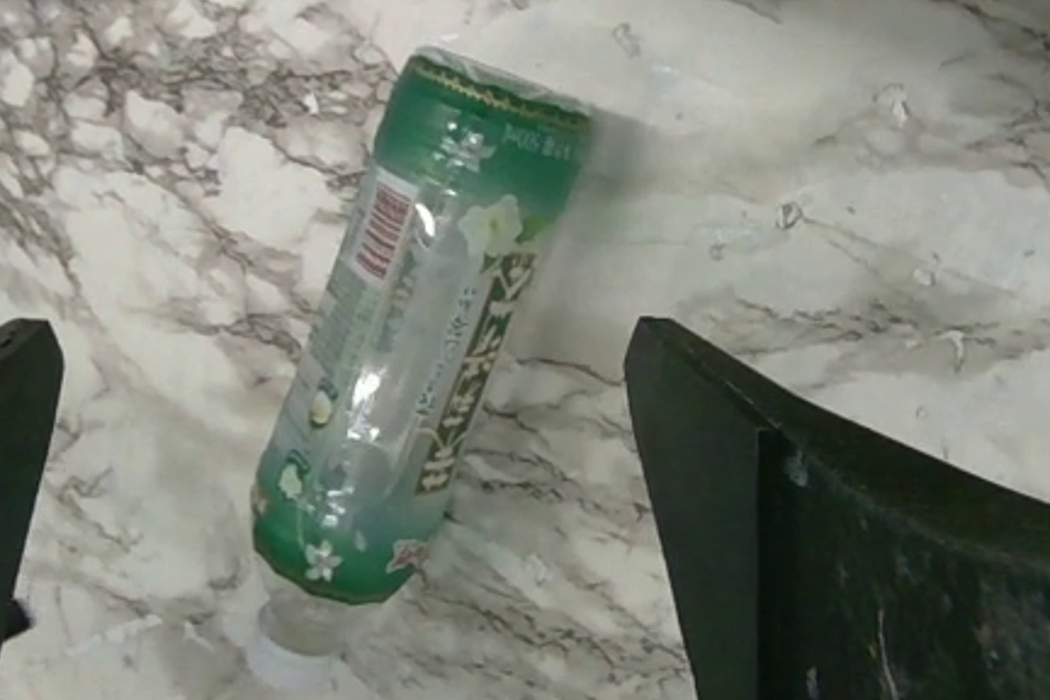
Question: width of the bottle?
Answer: 5.7 centimeters.

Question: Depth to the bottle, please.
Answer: 31.0 centimeters.

